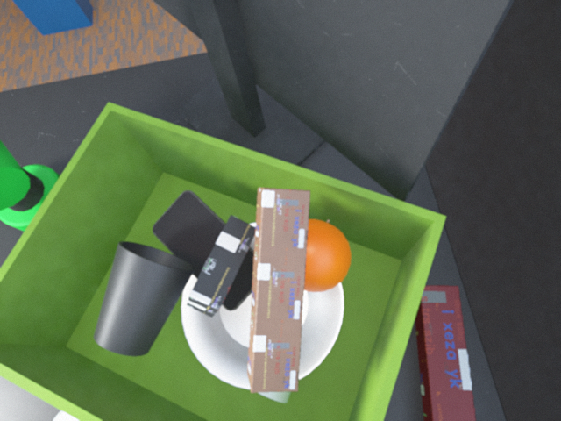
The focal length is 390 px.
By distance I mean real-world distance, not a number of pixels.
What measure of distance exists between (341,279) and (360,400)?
14.3cm

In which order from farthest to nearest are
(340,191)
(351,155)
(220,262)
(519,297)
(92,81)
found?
(519,297), (92,81), (351,155), (340,191), (220,262)

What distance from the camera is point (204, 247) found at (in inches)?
18.44

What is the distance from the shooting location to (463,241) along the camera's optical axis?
1.077 metres

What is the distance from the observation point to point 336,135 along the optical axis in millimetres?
452

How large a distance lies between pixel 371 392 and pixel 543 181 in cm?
53.7

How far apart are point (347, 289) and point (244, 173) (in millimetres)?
209

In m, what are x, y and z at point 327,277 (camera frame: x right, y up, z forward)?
(0.047, -0.067, 0.392)

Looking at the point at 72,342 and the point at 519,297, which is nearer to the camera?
the point at 72,342

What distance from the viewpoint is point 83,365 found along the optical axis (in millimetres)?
488

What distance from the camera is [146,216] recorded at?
59.6 cm

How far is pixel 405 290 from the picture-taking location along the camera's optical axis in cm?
40.2

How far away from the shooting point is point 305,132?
24.11 inches

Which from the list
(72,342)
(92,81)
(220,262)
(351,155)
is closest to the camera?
(220,262)

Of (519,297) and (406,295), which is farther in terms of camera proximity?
(519,297)

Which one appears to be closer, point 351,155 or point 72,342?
point 351,155

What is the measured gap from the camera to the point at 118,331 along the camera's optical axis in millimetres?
395

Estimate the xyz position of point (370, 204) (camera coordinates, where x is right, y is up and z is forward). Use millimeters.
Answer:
(93, 6, 407)

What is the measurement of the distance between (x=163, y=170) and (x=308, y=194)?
1.103 feet

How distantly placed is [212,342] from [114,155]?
26.2cm

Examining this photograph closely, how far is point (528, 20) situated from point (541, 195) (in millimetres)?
298

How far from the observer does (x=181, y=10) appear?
0.540 meters

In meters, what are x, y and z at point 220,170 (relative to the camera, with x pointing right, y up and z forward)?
(-0.077, 0.051, 0.501)
